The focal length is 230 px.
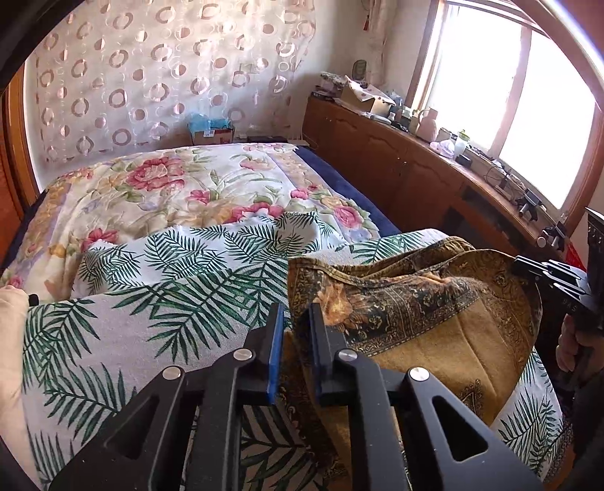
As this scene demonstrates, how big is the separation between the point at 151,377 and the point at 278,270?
14.0 centimetres

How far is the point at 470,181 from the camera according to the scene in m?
0.860

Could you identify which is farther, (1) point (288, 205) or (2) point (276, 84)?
(2) point (276, 84)

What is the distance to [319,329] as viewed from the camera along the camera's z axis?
0.092m

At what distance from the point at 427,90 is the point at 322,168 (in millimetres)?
1203

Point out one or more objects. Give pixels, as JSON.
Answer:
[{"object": "bright window", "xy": [509, 94]}]

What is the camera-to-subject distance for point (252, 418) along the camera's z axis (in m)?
0.117

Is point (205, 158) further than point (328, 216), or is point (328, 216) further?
point (205, 158)

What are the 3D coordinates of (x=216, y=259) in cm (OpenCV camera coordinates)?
(-17.0, 1.3, 48.7)

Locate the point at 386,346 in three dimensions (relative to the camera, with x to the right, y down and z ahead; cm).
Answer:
(5.7, 5.8, 12.9)

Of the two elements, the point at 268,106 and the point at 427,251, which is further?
the point at 268,106

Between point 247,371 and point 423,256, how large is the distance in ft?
0.607

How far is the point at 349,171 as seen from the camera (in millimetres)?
1560

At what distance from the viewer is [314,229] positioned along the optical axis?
60.4 centimetres

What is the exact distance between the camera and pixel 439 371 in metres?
0.115

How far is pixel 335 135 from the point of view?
1586 millimetres

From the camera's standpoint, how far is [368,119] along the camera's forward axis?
4.198 ft

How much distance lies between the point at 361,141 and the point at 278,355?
5.214ft
